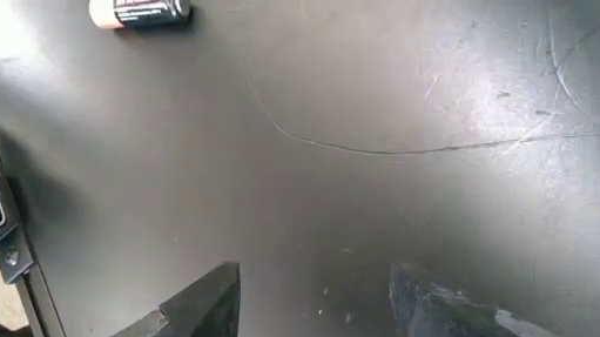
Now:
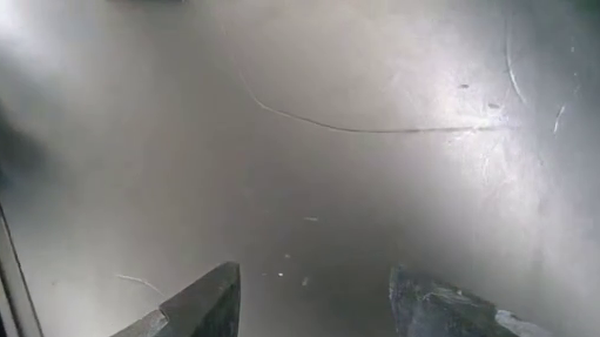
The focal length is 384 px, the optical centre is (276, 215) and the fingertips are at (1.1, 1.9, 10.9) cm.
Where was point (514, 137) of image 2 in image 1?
[571, 146]
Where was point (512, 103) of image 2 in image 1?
[564, 108]
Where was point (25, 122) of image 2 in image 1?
[55, 170]
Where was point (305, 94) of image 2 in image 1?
[330, 118]
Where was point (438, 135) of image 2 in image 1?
[481, 151]
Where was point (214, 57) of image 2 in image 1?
[233, 86]
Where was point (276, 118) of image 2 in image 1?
[302, 145]
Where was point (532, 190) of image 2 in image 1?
[599, 203]
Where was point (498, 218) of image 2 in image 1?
[561, 237]
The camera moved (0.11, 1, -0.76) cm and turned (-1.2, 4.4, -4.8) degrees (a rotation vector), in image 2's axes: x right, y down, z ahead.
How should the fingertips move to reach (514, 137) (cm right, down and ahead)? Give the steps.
Same point in image 1: (571, 146)
Lens distortion: small
Without the rotation = (571, 146) rotated by (1.2, -4.4, 4.8) degrees = (532, 164)
Shift in y = 164 − 137 = 27 px
Pixels from centre = 164 − 215 = -51 px
Depth = (focal length × move down − pixels from centre × move ahead) ÷ shift = (384 × 1 − (-51) × (-0.76)) ÷ 27 = (384 − 38.76) ÷ 27 = 345.24 ÷ 27 = 12.8 cm
Right of the camera = (x − centre x) × depth ÷ focal length = (514 − 276) × 12.8 ÷ 384 = 7.9 cm
Down from the camera = (y − centre y) × depth ÷ focal length = (137 − 215) × 12.8 ÷ 384 = -2.6 cm
Offset = (right, down, depth) − fingertips = (7.9, -2.6, 12.8) − (1.1, 1.9, 10.9) = (6.8, -4.5, 1.9) cm
Would closing now pinch that exact spot? no
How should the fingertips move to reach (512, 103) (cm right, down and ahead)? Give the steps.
Same point in image 1: (564, 108)
Lens distortion: small
Without the rotation = (564, 108) rotated by (1.2, -4.4, 4.8) degrees = (529, 127)
Shift in y = 127 − 103 = 24 px
Pixels from centre = 127 − 215 = -88 px
Depth = (focal length × move down − pixels from centre × move ahead) ÷ shift = (384 × 1 − (-88) × (-0.76)) ÷ 24 = (384 − 66.88) ÷ 24 = 317.12 ÷ 24 = 13.2 cm
Right of the camera = (x − centre x) × depth ÷ focal length = (512 − 276) × 13.2 ÷ 384 = 8.1 cm
Down from the camera = (y − centre y) × depth ÷ focal length = (103 − 215) × 13.2 ÷ 384 = -3.8 cm
Offset = (right, down, depth) − fingertips = (8.1, -3.8, 13.2) − (1.1, 1.9, 10.9) = (7.0, -5.7, 2.3) cm
Would closing now pinch that exact spot? no
